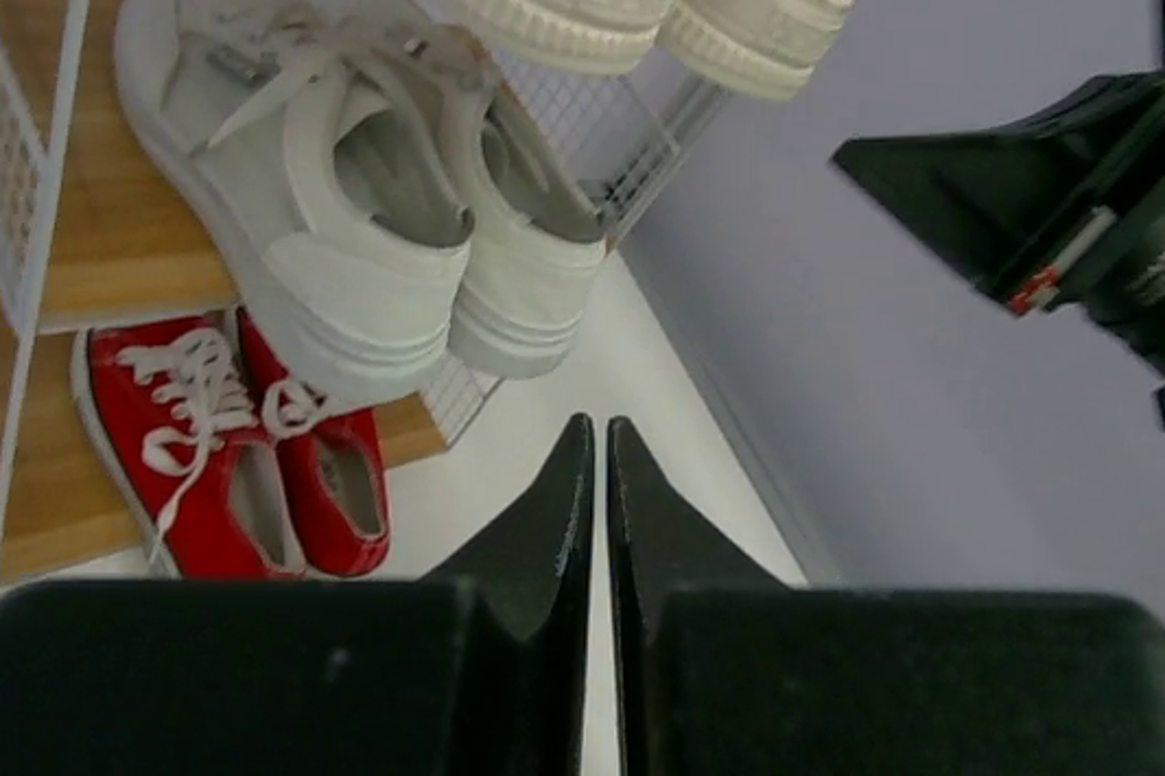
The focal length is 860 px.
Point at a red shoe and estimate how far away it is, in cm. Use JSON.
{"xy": [169, 416], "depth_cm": 50.4}
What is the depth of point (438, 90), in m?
0.373
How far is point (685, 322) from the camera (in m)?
0.965
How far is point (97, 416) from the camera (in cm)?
50.2
